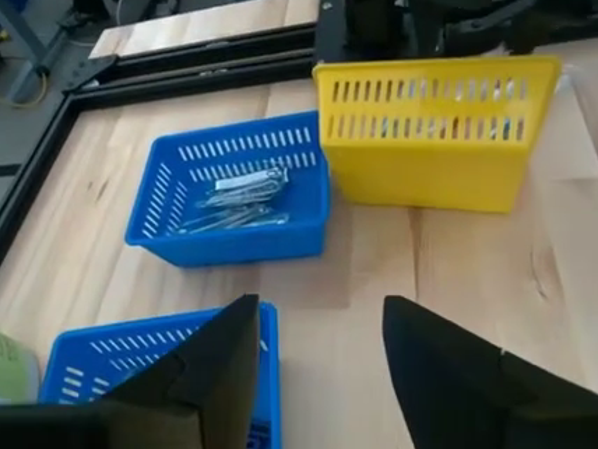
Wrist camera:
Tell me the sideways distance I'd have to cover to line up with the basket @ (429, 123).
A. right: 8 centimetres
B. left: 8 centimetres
A.
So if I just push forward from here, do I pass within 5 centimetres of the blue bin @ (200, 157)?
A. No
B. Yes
A.
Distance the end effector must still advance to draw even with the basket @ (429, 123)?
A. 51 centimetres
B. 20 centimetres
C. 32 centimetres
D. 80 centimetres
B.
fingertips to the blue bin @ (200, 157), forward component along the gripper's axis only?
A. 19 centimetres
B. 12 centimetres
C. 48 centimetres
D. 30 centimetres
D.
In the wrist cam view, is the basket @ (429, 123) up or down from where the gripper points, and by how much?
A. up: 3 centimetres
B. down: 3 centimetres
A.
